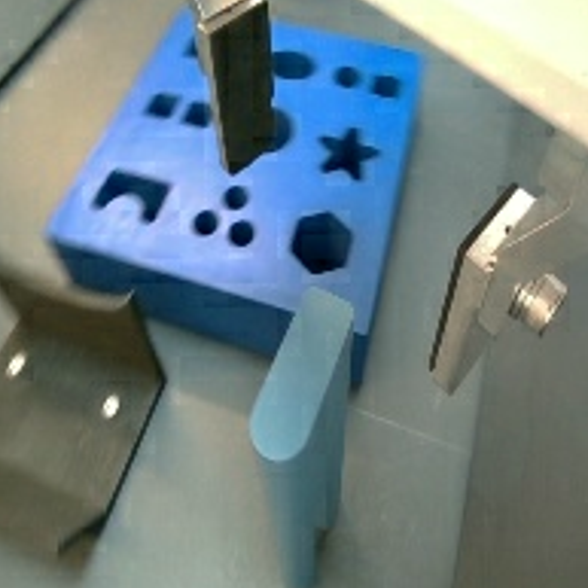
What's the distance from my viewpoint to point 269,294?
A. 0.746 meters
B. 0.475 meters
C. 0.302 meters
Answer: C
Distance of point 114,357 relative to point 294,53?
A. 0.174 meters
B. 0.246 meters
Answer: B
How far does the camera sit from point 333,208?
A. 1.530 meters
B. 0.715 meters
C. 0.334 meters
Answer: C
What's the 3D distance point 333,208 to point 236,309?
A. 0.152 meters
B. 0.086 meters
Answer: B
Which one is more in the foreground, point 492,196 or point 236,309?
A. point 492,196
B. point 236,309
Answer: B
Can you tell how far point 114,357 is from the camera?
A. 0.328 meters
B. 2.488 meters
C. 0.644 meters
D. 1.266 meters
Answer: A
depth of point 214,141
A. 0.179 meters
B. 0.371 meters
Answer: B
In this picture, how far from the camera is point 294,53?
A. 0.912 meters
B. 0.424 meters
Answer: B
